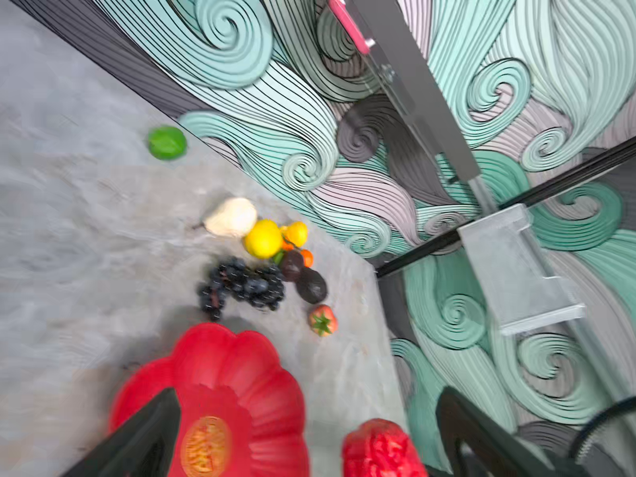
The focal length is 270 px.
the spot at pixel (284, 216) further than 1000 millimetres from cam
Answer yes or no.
No.
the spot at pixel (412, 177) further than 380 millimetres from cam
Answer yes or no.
Yes.
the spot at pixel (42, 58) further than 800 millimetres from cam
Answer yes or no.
No.
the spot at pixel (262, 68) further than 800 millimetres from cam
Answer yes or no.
No.
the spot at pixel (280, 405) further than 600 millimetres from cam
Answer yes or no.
No.
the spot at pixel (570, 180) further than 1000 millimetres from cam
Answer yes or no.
No.
